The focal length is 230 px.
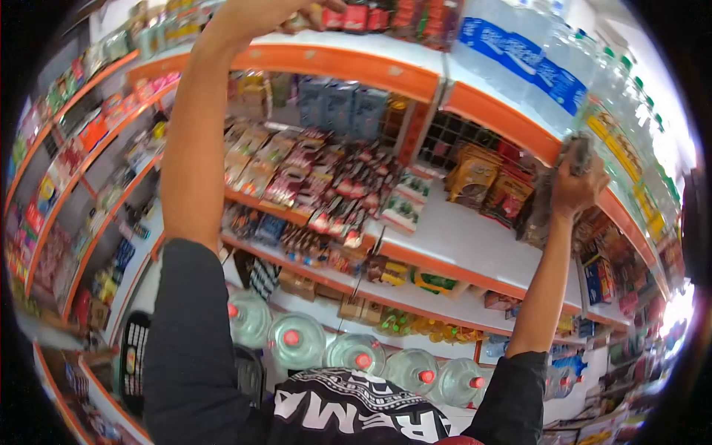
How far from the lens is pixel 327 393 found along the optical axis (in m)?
0.214

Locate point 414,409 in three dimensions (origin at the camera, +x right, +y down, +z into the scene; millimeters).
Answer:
(79, 238, 216)

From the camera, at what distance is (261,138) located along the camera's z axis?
2.037 ft

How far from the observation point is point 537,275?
25.5 centimetres

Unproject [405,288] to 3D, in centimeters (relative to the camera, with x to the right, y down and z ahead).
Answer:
(21.6, 25.9, 90.0)

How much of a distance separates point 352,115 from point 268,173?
325 millimetres

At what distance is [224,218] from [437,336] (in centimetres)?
120.3

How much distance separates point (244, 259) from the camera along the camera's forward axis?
110.5 cm

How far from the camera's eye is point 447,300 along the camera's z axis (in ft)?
2.908

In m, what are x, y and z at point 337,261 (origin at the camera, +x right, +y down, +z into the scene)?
(-0.062, 0.137, 0.862)

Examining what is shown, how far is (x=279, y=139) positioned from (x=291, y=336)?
0.697 m

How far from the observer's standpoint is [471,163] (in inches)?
22.65

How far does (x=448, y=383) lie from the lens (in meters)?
0.834

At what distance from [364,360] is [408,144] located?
0.784 meters

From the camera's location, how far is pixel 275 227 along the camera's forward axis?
86.2 centimetres

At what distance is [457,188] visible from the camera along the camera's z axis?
2.083 ft
